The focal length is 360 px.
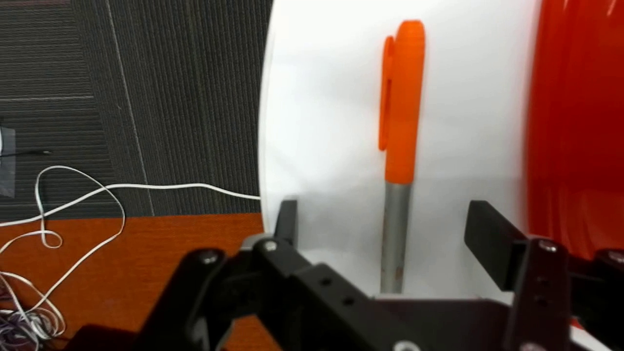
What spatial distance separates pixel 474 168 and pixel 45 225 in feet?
3.952

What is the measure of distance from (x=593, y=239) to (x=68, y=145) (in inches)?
42.72

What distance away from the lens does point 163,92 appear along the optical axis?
867 millimetres

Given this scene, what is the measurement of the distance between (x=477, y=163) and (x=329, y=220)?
0.245ft

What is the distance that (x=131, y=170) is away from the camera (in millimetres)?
943

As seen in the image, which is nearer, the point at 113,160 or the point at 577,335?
the point at 577,335

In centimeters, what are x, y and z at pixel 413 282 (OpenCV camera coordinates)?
(5.2, 5.6, 19.0)

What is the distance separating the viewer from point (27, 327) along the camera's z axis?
1130 millimetres

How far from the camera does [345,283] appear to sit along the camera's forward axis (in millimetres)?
93

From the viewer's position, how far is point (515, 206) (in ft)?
0.565

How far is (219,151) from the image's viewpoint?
0.908 m

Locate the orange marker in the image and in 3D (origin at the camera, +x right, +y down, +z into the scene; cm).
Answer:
[405,107], at (3.8, -2.9, 15.0)

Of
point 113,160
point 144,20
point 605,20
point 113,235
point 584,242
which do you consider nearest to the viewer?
point 605,20

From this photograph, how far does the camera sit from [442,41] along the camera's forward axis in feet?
0.485

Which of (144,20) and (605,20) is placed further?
(144,20)

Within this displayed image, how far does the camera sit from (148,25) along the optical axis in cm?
81.8

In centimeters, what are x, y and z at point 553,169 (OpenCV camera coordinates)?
(10.6, -0.3, 15.9)

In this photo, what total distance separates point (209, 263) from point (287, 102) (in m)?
0.081
